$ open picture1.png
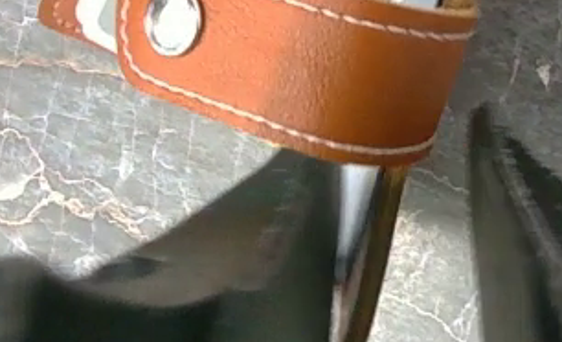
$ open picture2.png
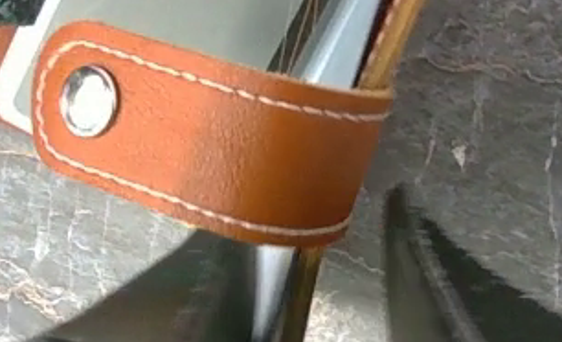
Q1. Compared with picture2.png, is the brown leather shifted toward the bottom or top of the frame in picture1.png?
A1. top

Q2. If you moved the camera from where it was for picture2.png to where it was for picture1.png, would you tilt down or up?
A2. down

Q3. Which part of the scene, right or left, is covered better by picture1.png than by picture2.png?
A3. left

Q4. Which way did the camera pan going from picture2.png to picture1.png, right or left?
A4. left

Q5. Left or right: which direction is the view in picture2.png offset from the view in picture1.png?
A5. right

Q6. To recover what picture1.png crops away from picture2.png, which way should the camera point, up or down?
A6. up

